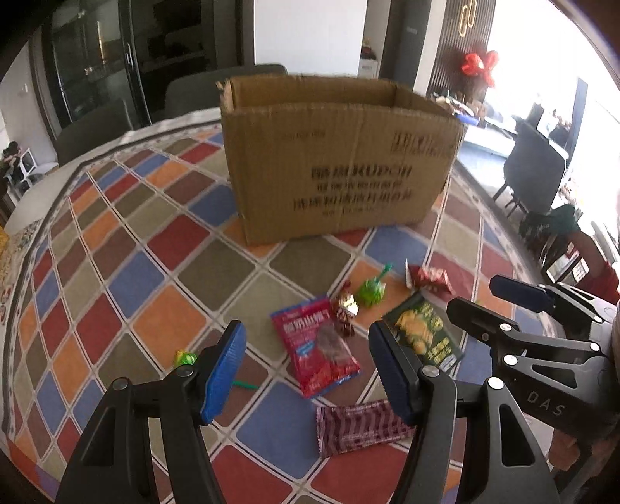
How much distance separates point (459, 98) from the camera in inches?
64.81

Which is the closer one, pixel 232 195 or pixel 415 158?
pixel 415 158

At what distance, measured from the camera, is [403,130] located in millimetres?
165

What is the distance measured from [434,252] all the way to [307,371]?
0.209 m

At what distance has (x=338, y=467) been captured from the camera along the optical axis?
0.459 ft

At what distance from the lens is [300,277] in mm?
240

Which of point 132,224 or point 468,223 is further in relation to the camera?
point 468,223

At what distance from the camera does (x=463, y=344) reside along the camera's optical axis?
202mm

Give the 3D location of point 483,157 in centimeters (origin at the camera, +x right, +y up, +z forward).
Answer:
(210.1, 126.5, 204.0)

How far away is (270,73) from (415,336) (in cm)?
70.9

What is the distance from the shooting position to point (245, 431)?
0.510ft

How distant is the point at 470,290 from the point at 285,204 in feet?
0.772

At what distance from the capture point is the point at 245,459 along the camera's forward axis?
140 millimetres

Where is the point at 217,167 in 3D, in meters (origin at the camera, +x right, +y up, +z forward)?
(-0.144, 0.155, 0.343)

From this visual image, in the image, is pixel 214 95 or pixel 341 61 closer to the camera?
pixel 214 95

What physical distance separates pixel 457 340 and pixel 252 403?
0.209 m

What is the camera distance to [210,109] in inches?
19.97
